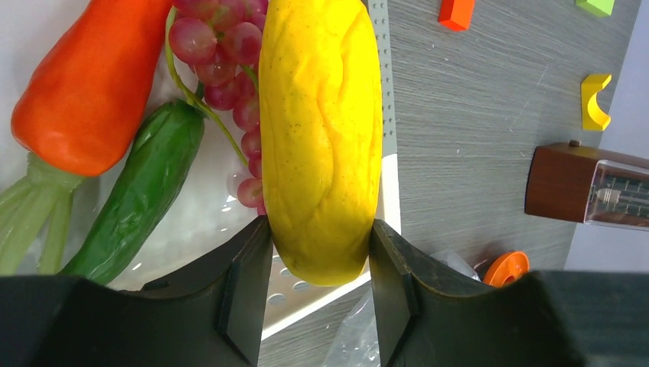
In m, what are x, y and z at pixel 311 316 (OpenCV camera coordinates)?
(-0.011, 0.112, 0.279)

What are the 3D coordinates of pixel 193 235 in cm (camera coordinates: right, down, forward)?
(-8.1, 3.2, 20.4)

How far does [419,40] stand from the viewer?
27.2 cm

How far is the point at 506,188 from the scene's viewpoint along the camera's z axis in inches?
15.96

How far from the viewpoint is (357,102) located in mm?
113

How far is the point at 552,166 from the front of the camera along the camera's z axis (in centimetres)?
40.7

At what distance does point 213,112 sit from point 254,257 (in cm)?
9.8

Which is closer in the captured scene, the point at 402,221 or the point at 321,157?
the point at 321,157

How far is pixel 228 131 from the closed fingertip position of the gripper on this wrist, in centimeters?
7.9

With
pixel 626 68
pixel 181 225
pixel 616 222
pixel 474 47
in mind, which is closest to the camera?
pixel 181 225

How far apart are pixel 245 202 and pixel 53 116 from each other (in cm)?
10.6

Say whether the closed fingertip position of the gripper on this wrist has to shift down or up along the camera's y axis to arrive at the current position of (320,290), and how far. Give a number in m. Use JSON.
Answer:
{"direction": "down", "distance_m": 0.036}

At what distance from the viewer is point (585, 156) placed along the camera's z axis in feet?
1.266

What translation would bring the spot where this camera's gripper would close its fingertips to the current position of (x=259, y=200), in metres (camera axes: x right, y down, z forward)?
(-0.037, -0.008, 0.054)

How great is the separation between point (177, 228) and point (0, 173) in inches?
3.27

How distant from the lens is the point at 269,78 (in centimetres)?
11.2

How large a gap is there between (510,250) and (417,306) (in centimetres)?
45.3

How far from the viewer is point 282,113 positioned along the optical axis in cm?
11.1

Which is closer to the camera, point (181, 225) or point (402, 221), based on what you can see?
point (181, 225)

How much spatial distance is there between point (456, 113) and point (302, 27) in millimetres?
255

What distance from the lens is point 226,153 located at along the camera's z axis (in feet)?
0.674

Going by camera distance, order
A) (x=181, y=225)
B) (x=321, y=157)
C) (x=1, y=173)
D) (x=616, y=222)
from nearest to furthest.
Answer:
(x=321, y=157)
(x=1, y=173)
(x=181, y=225)
(x=616, y=222)

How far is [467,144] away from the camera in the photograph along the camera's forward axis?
13.42 inches

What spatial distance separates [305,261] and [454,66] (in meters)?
0.256

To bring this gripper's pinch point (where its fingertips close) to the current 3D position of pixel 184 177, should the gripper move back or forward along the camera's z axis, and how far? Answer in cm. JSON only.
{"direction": "forward", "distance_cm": 2.4}

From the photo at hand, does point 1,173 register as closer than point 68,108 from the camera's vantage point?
No

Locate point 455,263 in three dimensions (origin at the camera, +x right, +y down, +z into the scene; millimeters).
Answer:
(149, 90, 373)
